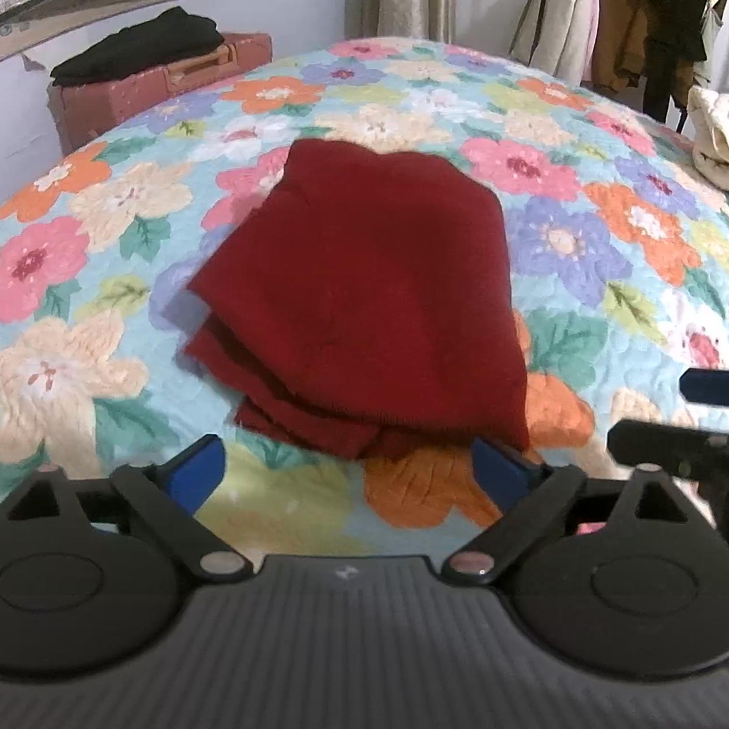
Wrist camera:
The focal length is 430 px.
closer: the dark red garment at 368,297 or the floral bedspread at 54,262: The dark red garment
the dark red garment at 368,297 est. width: 20.1 centimetres
